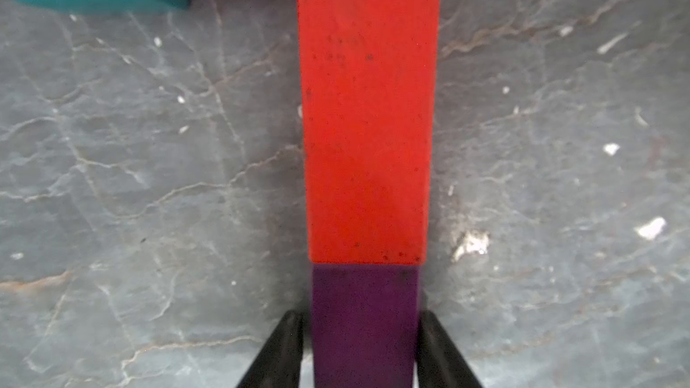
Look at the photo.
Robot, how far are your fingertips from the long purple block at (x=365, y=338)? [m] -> 0.016
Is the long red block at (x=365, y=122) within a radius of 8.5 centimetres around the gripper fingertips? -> yep
